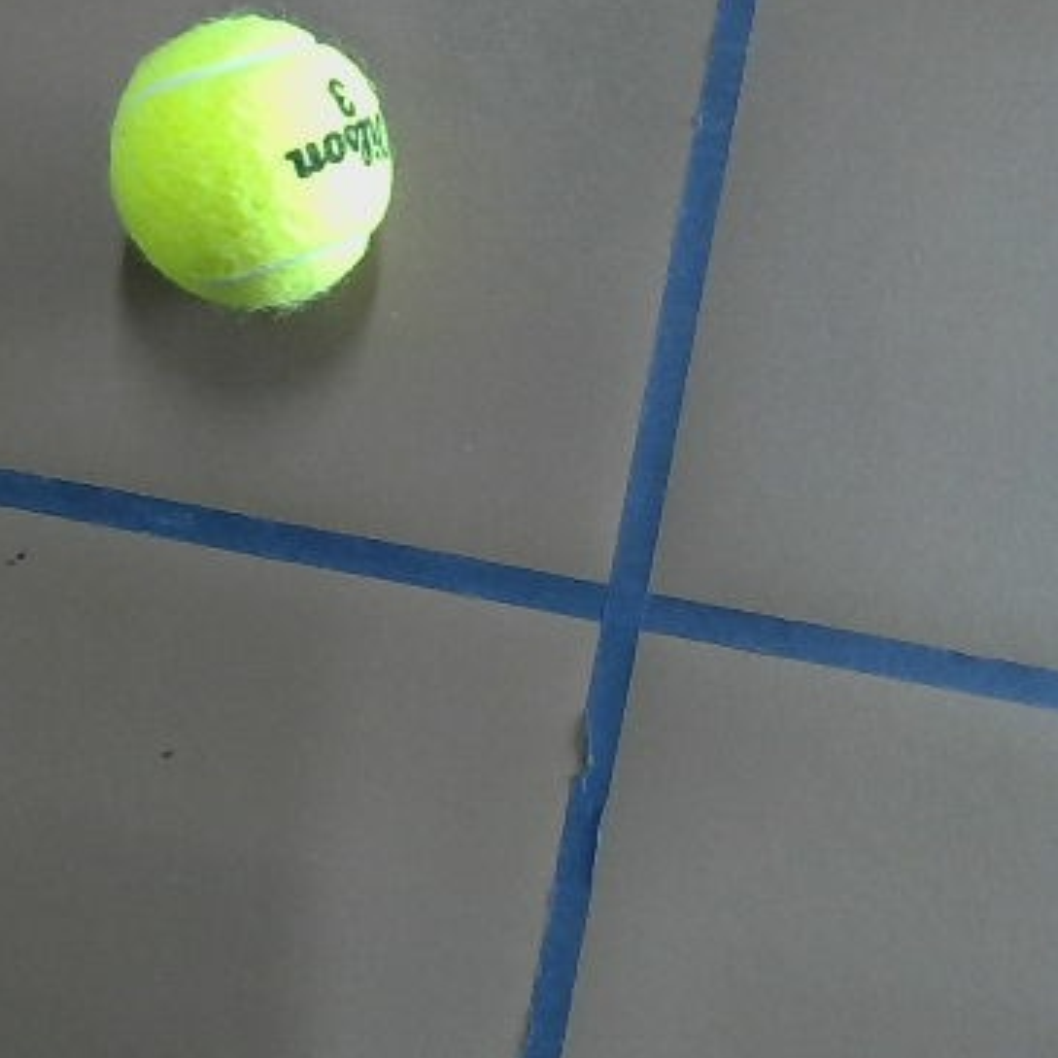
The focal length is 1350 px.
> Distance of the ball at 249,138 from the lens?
298 mm.
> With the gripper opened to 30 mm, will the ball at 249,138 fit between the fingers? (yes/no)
No.
